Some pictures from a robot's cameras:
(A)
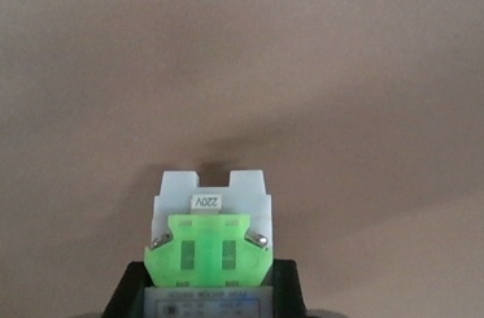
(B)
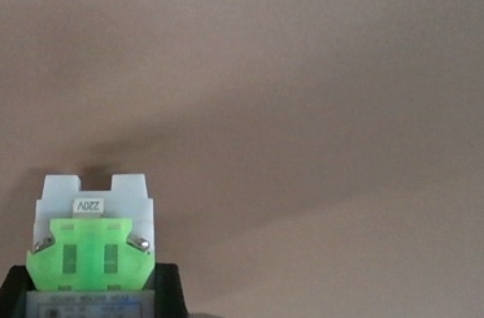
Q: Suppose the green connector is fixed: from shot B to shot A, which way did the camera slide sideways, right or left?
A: Left
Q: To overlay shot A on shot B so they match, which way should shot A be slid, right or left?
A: Left
